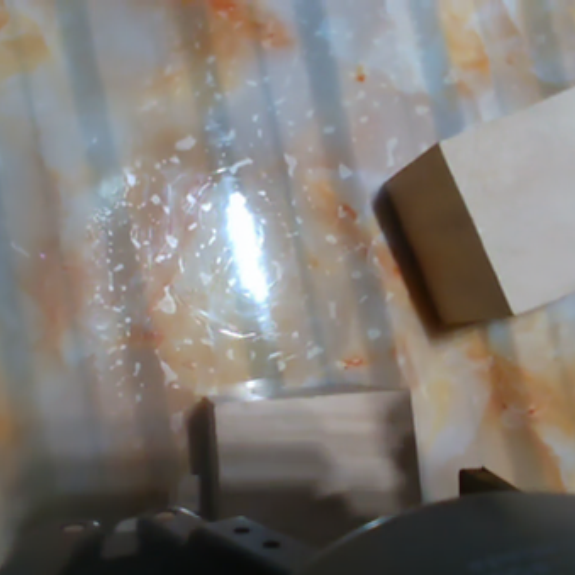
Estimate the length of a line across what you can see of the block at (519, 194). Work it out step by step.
Actual size ≈ 5.8 cm
Endpoints: (489, 123), (563, 296)
Size in pixels = √((563 − 489)² + (296 − 123)²) = 188 px
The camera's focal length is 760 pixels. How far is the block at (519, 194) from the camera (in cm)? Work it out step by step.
Depth = focal length × actual size ÷ size in pixels = 760 × 5.8 ÷ 188 = 23.4 cm
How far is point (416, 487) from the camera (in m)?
0.230
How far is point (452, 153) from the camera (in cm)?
23.9
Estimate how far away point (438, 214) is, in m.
0.258
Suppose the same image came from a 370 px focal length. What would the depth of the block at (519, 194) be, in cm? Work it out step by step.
Depth = focal length × actual size ÷ size in pixels = 370 × 5.8 ÷ 188 = 11.4 cm
